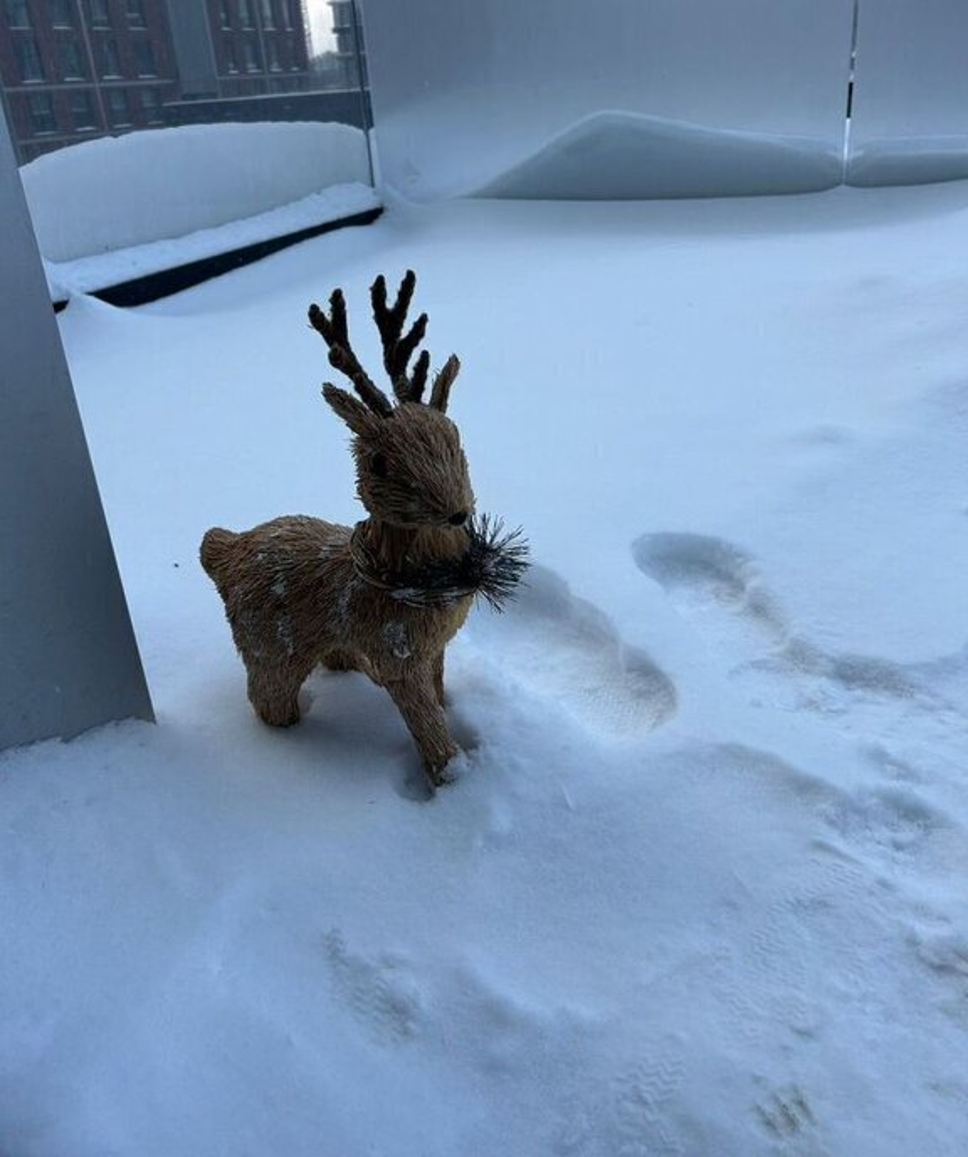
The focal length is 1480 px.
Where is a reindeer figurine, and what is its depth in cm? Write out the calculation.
Position in the image: (378, 559)
Endpoints: (298, 720), (414, 276)
Size in pixels = √((414 - 298)² + (720 - 276)²) = 459 px
Real size ≈ 40.0 cm
Distance from the camera = focal length × real size / size in pixels = 1480 × 40.0 / 459 = 129.0 cm
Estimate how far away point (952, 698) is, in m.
1.43
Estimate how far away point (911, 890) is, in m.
1.22
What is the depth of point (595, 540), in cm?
175.1
